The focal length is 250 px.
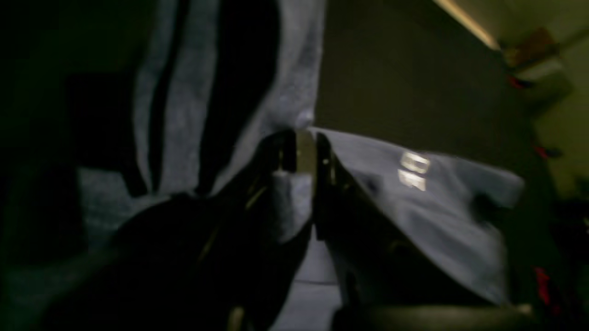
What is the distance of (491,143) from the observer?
0.457 m

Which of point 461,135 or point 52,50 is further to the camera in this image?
point 461,135

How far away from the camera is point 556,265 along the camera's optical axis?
0.424 m

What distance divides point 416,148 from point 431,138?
0.151 feet

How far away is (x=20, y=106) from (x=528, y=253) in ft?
1.951

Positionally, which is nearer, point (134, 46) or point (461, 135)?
point (134, 46)

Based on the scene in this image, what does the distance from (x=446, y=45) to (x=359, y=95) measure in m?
0.353

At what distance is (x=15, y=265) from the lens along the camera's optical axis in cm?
11.4

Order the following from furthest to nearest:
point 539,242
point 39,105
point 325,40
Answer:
point 539,242, point 325,40, point 39,105

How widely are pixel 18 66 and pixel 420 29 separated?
0.547 metres

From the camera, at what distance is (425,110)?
0.369m

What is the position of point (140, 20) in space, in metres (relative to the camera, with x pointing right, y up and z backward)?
(-0.120, 0.111, -0.186)

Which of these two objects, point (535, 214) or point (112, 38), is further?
point (535, 214)

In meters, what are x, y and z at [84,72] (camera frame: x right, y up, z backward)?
(-0.136, 0.061, -0.156)

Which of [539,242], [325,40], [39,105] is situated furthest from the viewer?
[539,242]

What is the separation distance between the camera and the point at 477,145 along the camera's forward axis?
0.422 meters

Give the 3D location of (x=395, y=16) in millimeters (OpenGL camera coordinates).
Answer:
(164, 259, -425)

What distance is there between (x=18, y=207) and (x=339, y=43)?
322 millimetres

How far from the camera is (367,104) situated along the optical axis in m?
0.300

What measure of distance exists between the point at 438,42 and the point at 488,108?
174 millimetres

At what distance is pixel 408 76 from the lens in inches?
14.88

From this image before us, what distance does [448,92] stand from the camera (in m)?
0.435

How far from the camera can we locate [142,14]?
189 mm
